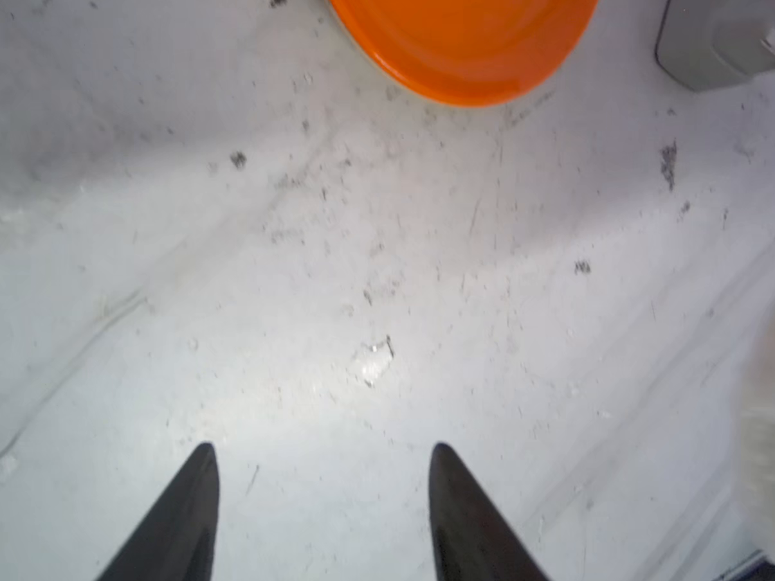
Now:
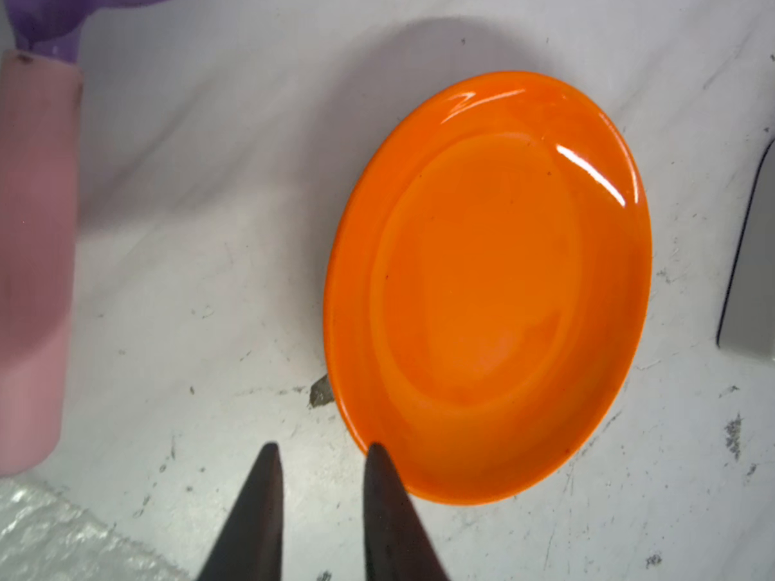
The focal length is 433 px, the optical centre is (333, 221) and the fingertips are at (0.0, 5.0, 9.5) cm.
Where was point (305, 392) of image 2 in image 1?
out of view
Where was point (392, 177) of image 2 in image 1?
out of view
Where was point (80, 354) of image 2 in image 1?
out of view
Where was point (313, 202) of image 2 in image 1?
out of view
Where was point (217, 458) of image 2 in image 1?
out of view
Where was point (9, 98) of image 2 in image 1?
out of view
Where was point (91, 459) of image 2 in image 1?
out of view
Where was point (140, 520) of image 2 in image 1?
[40, 21]
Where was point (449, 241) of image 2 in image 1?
out of view
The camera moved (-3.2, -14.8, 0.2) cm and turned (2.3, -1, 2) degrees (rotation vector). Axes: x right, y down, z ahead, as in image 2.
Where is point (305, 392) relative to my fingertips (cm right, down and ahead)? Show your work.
In image 1: out of view, so can't triangulate
Depth ≈ 16.1 cm
Right of the camera ≈ -1.0 cm
Down from the camera ≈ 6.0 cm
Offset = (right, down, depth) - fingertips = (-1.0, 6.0, 16.1) - (0.0, 5.0, 9.5) = (-1.0, 1.0, 6.6) cm
Between the fingers? no
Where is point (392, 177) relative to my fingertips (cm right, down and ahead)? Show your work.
In image 1: out of view, so can't triangulate
Depth ≈ 14.5 cm
Right of the camera = (x - centre x) * depth / focal length = (392 - 333) * 14.5 / 433 = 2.0 cm
Down from the camera = (y - centre y) * depth / focal length = (177 - 221) * 14.5 / 433 = -1.5 cm
Offset = (right, down, depth) - fingertips = (2.0, -1.5, 14.5) - (0.0, 5.0, 9.5) = (2.0, -6.5, 5.0) cm
Between the fingers? no
